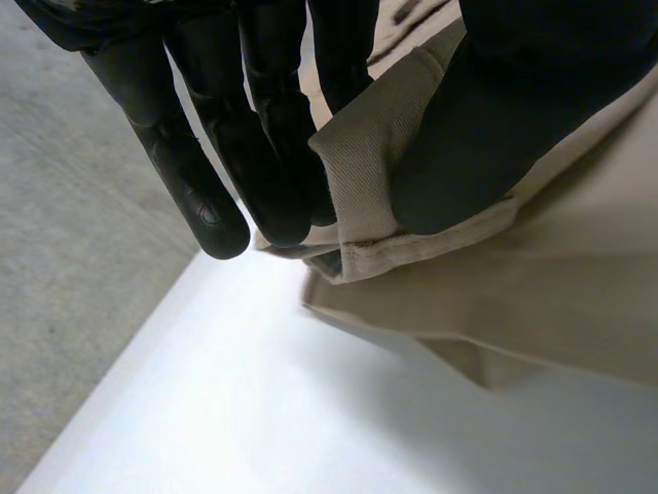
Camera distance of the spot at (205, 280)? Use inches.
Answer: 21.8 inches
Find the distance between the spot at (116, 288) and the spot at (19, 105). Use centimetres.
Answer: 28.8 centimetres
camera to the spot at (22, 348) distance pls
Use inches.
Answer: 22.1 inches
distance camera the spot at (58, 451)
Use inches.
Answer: 21.2 inches
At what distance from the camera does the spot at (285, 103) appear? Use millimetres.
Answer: 137 millimetres
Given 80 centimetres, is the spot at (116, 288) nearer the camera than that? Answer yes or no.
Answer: yes
